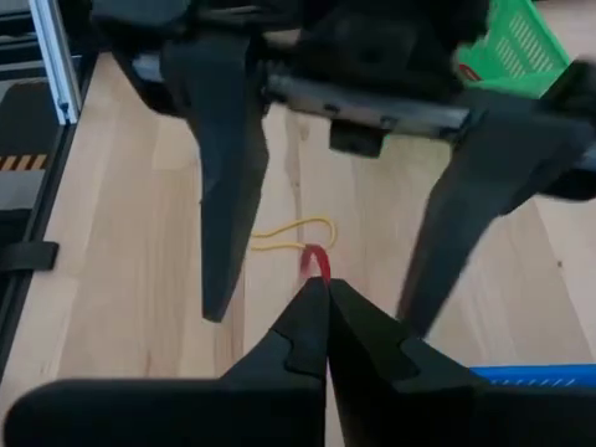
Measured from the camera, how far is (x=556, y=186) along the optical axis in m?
0.150

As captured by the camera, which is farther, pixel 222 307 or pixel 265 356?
pixel 222 307

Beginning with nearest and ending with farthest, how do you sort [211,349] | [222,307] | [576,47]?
[222,307]
[211,349]
[576,47]

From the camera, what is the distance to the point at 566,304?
28.2cm

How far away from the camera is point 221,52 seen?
0.378 ft

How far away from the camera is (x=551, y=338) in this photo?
27.3cm

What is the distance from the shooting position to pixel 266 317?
0.298m

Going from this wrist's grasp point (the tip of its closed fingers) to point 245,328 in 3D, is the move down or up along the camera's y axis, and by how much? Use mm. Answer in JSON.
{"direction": "down", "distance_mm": 58}

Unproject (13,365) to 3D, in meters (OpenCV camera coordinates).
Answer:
(-0.215, 0.107, 0.297)

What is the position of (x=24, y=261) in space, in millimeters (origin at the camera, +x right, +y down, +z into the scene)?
(-230, 32, 332)

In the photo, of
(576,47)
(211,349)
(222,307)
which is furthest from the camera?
(576,47)

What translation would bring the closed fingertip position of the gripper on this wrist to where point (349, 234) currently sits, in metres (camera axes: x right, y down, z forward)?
(0.032, -0.010, 0.215)

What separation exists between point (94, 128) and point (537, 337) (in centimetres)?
43.0

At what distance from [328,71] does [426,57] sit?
0.030 metres

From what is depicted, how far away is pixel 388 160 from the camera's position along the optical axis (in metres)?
0.354

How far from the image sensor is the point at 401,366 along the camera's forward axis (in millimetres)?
62

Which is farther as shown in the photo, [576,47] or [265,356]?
[576,47]

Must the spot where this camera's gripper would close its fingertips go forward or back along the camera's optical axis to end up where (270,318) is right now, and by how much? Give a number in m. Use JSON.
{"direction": "forward", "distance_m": 0.188}

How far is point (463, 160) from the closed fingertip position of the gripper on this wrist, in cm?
5.3

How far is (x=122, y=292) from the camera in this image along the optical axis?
0.318 m

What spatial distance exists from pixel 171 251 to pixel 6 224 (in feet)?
0.555

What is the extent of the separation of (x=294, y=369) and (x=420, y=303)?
0.063 meters

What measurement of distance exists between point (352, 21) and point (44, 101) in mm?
447

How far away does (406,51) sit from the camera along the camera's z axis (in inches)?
4.78

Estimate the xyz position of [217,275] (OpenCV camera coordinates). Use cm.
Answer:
(-2.3, 1.5, 11.7)

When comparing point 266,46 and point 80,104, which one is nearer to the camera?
point 266,46

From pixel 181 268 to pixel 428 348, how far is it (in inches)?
11.00
